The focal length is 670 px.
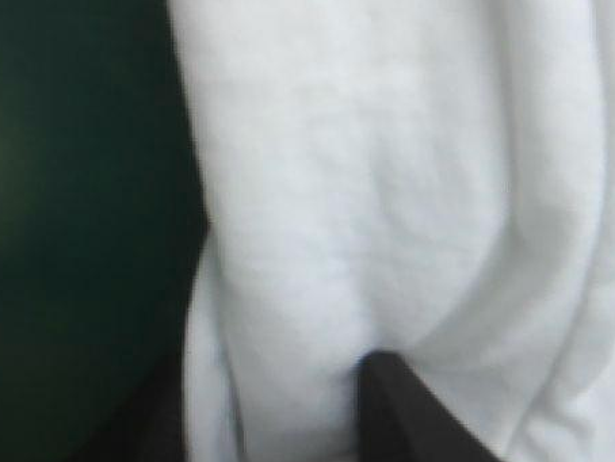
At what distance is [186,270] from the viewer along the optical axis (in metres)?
0.11

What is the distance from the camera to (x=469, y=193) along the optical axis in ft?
0.39

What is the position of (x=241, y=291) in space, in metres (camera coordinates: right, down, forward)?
(-0.011, 0.010, 0.108)

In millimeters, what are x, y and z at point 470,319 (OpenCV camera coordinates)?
(30, 16, 125)

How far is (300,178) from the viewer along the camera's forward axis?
0.352ft

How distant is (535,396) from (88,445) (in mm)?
89

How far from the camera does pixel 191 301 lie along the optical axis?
10.9 centimetres

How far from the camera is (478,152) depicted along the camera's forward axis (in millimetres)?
117

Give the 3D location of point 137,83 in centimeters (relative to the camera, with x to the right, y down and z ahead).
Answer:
(-2.5, -2.2, 9.8)

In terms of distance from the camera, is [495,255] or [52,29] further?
[495,255]

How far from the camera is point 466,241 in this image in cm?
12.1

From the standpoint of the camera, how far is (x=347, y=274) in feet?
0.38

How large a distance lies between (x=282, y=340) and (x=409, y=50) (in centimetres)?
5.2

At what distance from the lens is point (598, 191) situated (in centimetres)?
12.3

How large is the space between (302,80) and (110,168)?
3.3cm

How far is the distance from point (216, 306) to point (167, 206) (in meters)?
0.02

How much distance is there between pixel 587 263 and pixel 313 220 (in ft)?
0.18

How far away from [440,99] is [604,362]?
0.07 metres

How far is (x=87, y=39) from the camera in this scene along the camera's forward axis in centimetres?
9.4
